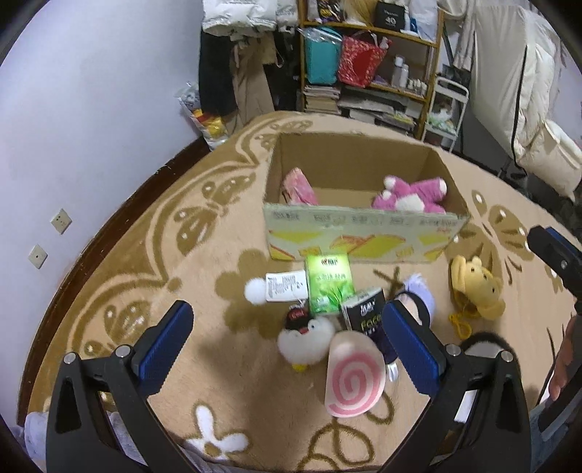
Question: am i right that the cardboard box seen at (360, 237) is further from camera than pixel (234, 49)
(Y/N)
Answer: N

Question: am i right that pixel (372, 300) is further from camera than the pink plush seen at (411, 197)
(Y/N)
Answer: N

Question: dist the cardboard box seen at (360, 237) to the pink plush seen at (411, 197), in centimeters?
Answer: 10.7 cm

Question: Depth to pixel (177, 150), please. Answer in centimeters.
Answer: 113.3 cm

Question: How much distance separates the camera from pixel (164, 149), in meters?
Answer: 1.047 m

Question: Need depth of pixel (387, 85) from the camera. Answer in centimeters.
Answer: 88.0 cm

